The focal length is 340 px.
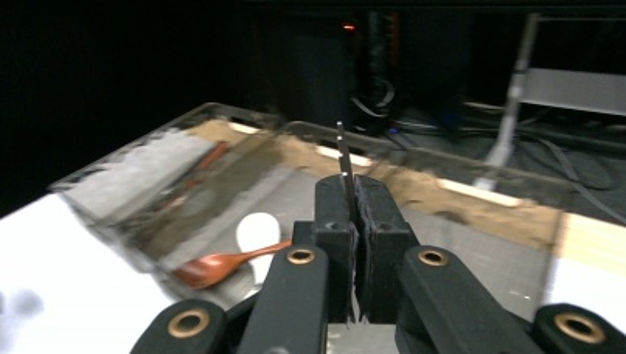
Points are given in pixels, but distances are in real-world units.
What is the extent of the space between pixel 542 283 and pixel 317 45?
4.060 ft

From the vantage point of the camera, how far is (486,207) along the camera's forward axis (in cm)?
36.4

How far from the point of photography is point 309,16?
1297 millimetres

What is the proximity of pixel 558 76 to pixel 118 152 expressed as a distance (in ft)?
5.170

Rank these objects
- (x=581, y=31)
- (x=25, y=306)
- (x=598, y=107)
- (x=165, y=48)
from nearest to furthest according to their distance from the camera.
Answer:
(x=25, y=306), (x=165, y=48), (x=598, y=107), (x=581, y=31)

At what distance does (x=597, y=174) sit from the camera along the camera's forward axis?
1.438 m

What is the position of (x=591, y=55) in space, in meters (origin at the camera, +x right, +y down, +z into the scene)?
(1.226, -0.538, 1.479)

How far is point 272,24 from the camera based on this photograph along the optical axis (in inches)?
53.18

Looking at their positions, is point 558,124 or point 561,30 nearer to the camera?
point 561,30

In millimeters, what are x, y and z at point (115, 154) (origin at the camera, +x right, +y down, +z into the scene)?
(-276, -32, 469)

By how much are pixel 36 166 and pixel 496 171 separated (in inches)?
34.86

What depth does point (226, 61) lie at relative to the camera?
1.223 meters

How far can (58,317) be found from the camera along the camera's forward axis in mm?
348

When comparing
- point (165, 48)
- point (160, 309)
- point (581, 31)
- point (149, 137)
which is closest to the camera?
point (160, 309)

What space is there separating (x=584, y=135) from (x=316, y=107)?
1.290 m

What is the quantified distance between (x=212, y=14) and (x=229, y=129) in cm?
73.6

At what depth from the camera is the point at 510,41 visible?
1.737 meters

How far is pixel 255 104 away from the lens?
4.681 feet

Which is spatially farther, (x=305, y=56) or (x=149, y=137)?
(x=305, y=56)

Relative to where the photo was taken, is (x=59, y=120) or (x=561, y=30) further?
(x=561, y=30)

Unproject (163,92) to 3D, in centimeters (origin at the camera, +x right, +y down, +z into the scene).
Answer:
(-44.6, -25.3, 100.5)

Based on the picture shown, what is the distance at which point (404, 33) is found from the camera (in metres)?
1.777

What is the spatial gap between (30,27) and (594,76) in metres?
1.766
